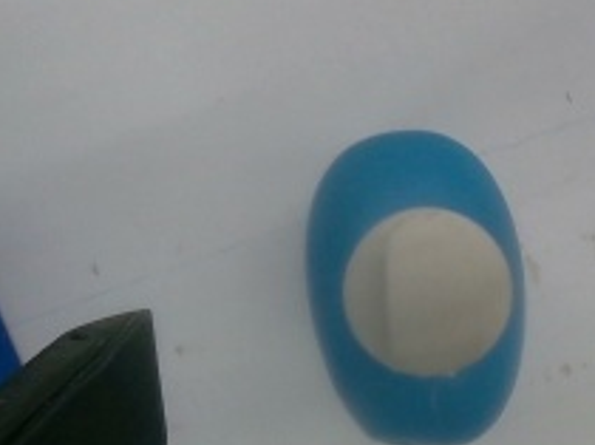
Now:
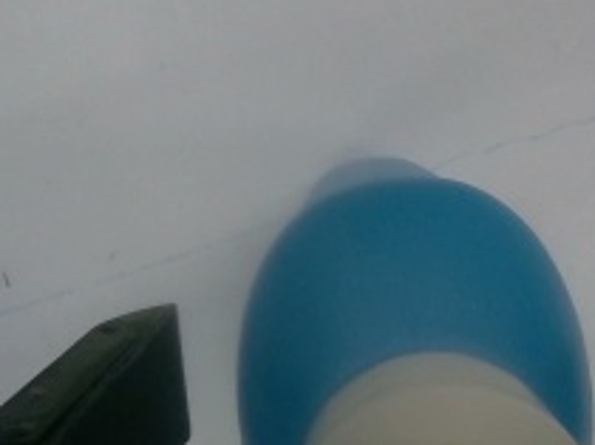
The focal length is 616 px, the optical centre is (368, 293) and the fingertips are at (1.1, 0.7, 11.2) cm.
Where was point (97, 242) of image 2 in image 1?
[167, 237]
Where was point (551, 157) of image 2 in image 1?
[524, 157]
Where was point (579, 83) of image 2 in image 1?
[544, 102]
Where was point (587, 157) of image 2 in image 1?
[553, 157]
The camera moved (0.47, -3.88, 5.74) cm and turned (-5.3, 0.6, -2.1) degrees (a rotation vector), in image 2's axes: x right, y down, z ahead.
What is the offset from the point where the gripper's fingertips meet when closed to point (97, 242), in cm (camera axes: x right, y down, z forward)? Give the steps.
Match in image 1: (167, 237)
Lens distortion: small
Corrected for the turn = (167, 237) rotated by (5.3, -0.6, 2.1) degrees = (160, 171)
Parallax in y = 171 − 242 = -71 px
Pixels from centre = 171 − 293 = -122 px
Depth = (focal length × move down − pixels from centre × move ahead) / parallax = (616 × (-3.88) − (-122) × 5.74) / (-71) = (-2390.08 − (-700.28)) / (-71) = -1689.8 / (-71) = 23.8 cm
Right of the camera = (x − centre x) × depth / focal length = (97 − 368) × 23.8 / 616 = -10.5 cm
Down from the camera = (y − centre y) × depth / focal length = (242 − 293) × 23.8 / 616 = -2.0 cm
From the fingertips = (right, down, depth) − fingertips = (-10.5, -2.0, 23.8) − (1.1, 0.7, 11.2) = (-11.6, -2.7, 12.6) cm
Between the fingers? no
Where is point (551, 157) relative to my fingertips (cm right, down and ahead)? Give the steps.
Match in image 1: (524, 157)
Lens distortion: small
Corrected for the turn = (524, 157) rotated by (5.3, -0.6, 2.1) degrees = (527, 102)
Parallax in y = 102 − 157 = -55 px
Pixels from centre = 102 − 293 = -191 px
Depth = (focal length × move down − pixels from centre × move ahead) / parallax = (616 × (-3.88) − (-191) × 5.74) / (-55) = (-2390.08 − (-1096.34)) / (-55) = -1293.74 / (-55) = 23.5 cm
Right of the camera = (x − centre x) × depth / focal length = (551 − 368) × 23.5 / 616 = 7.0 cm
Down from the camera = (y − centre y) × depth / focal length = (157 − 293) × 23.5 / 616 = -5.2 cm
From the fingertips = (right, down, depth) − fingertips = (7.0, -5.2, 23.5) − (1.1, 0.7, 11.2) = (5.9, -5.9, 12.3) cm
Between the fingers? no
